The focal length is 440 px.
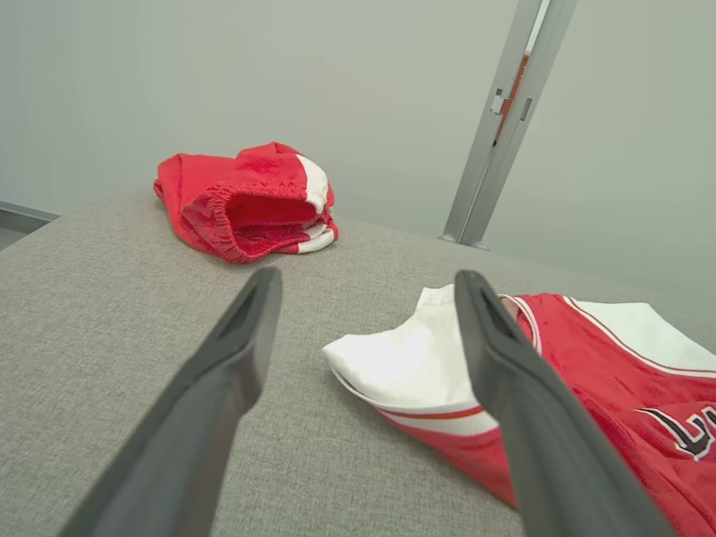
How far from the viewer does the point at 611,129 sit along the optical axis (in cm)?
67.6

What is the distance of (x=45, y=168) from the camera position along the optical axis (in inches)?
32.83

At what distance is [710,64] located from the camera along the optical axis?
0.615m

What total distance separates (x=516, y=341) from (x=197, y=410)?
0.058 m

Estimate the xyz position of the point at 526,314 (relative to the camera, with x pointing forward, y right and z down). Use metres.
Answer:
(0.335, 0.130, 0.035)

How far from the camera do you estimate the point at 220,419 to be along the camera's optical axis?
0.235ft

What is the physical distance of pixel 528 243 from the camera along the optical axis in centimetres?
78.7

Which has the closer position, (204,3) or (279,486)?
(279,486)

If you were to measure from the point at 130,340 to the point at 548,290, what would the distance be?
0.360 m

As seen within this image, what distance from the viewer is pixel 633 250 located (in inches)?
30.12

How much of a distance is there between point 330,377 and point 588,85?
63.6 centimetres

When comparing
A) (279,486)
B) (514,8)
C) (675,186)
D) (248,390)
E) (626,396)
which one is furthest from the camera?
(675,186)

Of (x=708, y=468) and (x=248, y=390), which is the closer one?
(x=248, y=390)

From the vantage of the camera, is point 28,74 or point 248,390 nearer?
point 248,390

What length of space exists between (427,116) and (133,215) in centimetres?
48.7

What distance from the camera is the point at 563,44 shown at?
0.631 metres

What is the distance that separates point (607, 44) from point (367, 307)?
0.585m

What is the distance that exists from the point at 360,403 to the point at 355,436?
0.86 inches

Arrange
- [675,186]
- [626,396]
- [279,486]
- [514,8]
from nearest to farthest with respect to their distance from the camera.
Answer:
1. [279,486]
2. [626,396]
3. [514,8]
4. [675,186]

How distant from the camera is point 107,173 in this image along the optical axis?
825 millimetres

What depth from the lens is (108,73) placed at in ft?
2.394

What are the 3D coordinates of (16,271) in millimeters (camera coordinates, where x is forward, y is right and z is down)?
(311, -252, 2)

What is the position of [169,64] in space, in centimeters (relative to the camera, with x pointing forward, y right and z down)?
(71.1, -31.7, -34.4)
